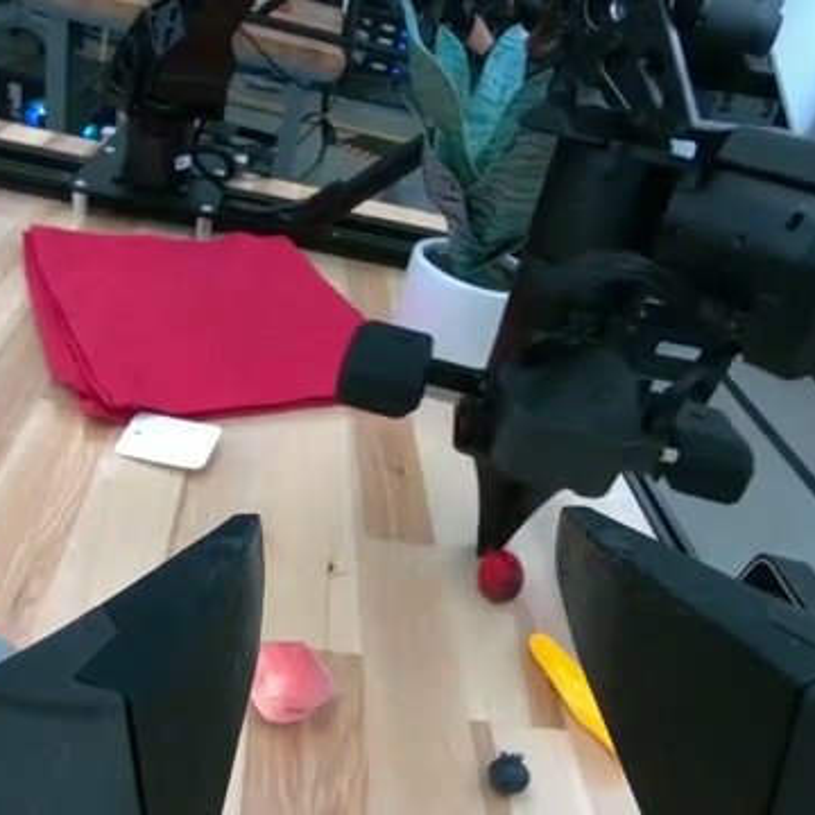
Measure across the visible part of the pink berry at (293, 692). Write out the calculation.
Physical span: about 2.9 cm
Edges: (293, 641), (293, 723)
Span in the image = 723 - 641 = 82 px
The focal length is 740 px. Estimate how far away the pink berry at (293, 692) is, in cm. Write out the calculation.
Distance from the camera = focal length * physical span / span in the image = 740 * 2.9 / 82 = 26.2 cm
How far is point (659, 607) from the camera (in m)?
0.077
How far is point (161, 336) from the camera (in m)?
0.470
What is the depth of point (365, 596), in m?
0.343
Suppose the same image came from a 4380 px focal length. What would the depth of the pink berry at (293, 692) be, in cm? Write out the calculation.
Distance from the camera = focal length * physical span / span in the image = 4380 * 2.9 / 82 = 154.9 cm
